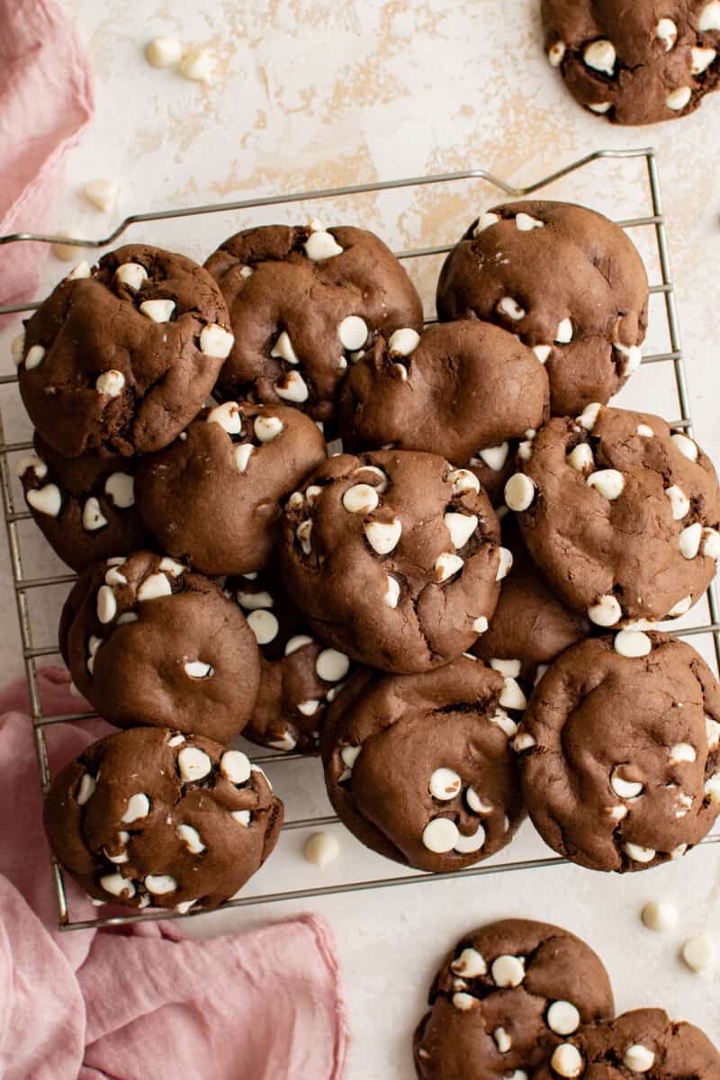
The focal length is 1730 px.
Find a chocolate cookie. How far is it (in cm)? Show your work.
Position in the image: (161, 819)
Opposite edges: (44, 814), (280, 825)
Size in the image = sqrt((280 - 44)^2 + (825 - 814)^2) = 236 px
Actual size ≈ 7.4 cm
Depth = focal length * actual size / size in the image = 1730 * 7.4 / 236 = 54.2 cm
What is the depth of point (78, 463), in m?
0.571
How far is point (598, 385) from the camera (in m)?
0.572
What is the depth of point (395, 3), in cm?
64.7
